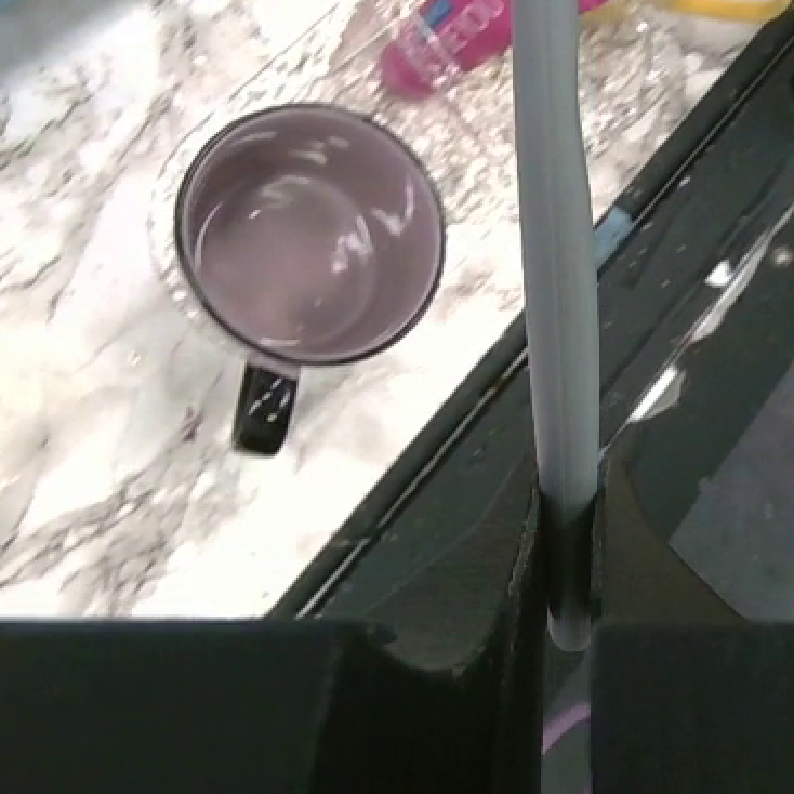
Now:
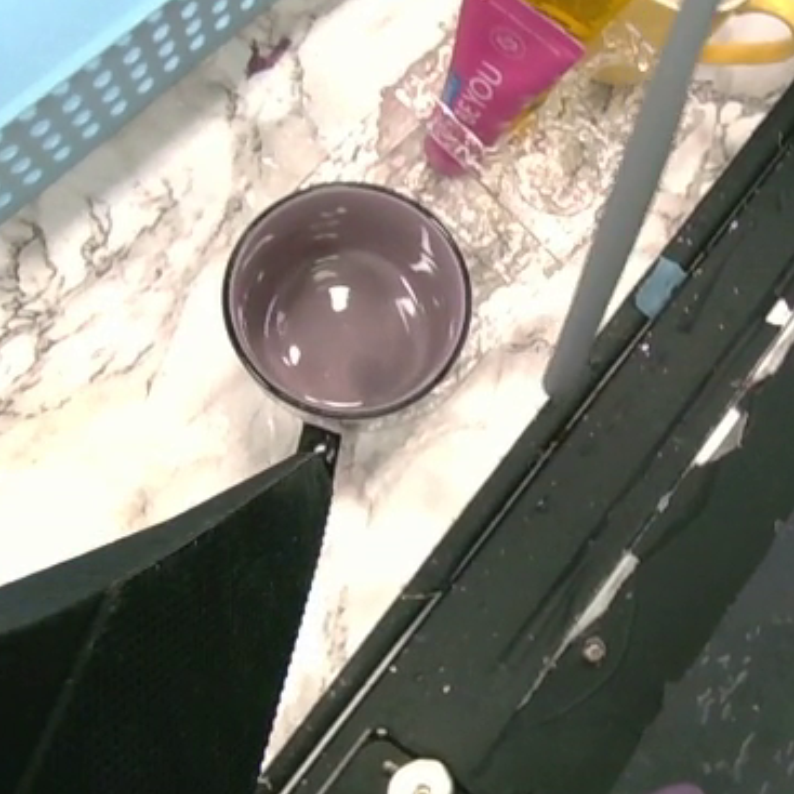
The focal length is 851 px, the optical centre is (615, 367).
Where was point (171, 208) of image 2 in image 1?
[85, 102]
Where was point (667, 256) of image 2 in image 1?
[618, 206]
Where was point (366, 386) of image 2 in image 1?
[306, 324]
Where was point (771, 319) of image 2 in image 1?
[712, 279]
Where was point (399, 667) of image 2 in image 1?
[324, 614]
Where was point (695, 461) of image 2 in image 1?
[632, 417]
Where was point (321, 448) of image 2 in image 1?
[274, 394]
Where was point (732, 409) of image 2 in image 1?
[669, 368]
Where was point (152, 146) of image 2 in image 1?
[62, 25]
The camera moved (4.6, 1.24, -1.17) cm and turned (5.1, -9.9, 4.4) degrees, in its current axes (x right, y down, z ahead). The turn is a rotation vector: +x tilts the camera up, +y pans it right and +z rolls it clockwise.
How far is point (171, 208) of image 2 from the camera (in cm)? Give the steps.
Match in image 1: (85, 102)
Lens distortion: small
With the camera's turn undone = (85, 102) rotated by (-5.1, 9.9, -4.4) degrees = (265, 233)
Disparity in x = 265 - 171 = 94 px
Pixels from centre = 265 - 615 = -350 px
Depth = (focal length * move right - pixels from centre * move ahead) / disparity = (851 * 4.6 - (-350) * (-1.17)) / 94 = (3914.6 - 409.5) / 94 = 3505.1 / 94 = 37.3 cm
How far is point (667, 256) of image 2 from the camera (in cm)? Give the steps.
Match in image 1: (618, 206)
Lens distortion: small
With the camera's turn undone = (618, 206) rotated by (-5.1, 9.9, -4.4) degrees = (756, 276)
Disparity in x = 756 - 667 = 89 px
Pixels from centre = 756 - 615 = 141 px
Depth = (focal length * move right - pixels from centre * move ahead) / disparity = (851 * 4.6 - 141 * (-1.17)) / 89 = (3914.6 - (-164.97)) / 89 = 4079.57 / 89 = 45.8 cm
